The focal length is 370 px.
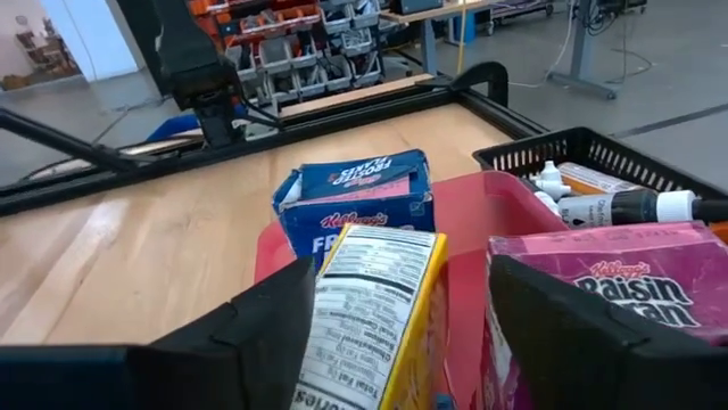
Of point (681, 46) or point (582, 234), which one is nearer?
point (582, 234)

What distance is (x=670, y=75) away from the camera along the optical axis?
261.1 cm

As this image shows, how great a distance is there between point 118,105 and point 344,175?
4.857 metres

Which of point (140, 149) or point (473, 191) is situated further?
point (140, 149)

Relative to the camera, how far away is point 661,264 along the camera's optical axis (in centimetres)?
10.9

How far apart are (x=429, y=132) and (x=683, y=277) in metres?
0.420

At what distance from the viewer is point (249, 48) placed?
201.8cm

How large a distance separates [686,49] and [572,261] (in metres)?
4.050

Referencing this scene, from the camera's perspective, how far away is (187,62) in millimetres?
463

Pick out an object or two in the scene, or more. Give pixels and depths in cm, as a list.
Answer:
- yellow carton (364, 319): 11.2 cm
- pink carton (620, 289): 10.5 cm

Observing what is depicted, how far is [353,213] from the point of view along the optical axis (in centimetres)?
17.2

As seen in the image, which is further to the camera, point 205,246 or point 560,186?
point 205,246

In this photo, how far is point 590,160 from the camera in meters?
0.326

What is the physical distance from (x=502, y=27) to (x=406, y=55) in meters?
1.709

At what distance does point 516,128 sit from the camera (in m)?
0.442

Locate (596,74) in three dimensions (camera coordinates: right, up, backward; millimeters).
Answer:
(1808, 1044, -2874)

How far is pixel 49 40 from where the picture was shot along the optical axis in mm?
4336

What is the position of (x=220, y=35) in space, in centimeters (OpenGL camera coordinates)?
(-81.7, 95.5, -204.2)
